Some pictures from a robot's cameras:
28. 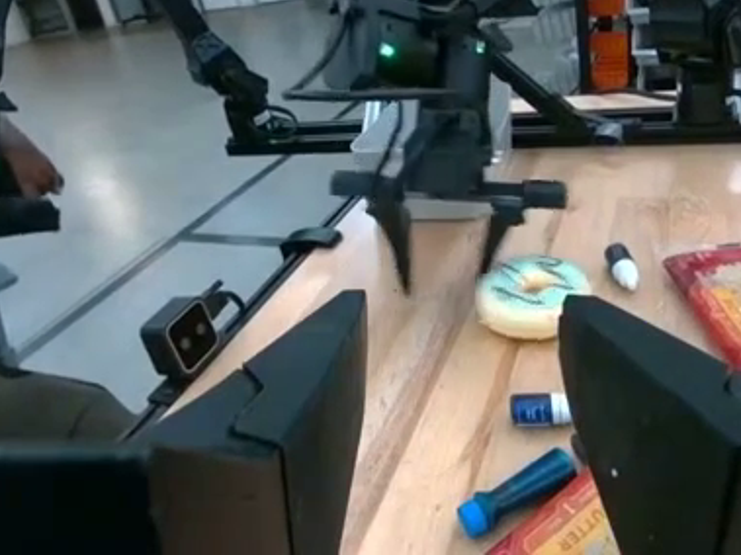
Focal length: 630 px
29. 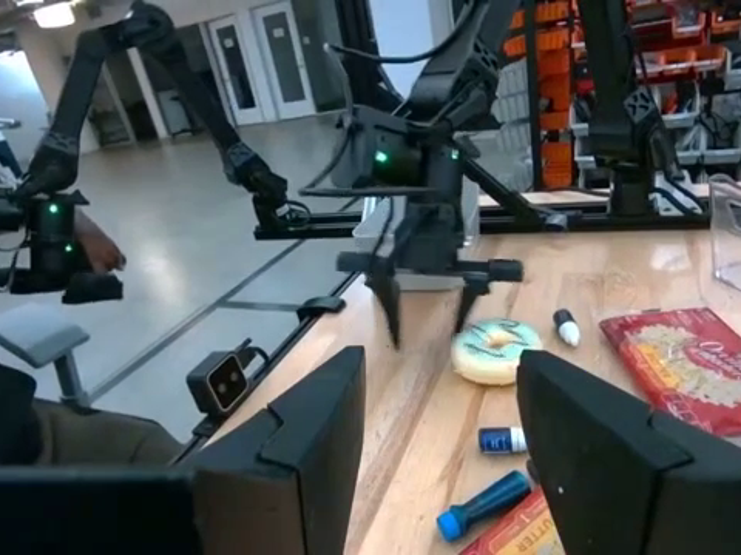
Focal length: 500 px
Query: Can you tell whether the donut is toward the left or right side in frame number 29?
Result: Right
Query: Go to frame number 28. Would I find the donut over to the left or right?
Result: Right
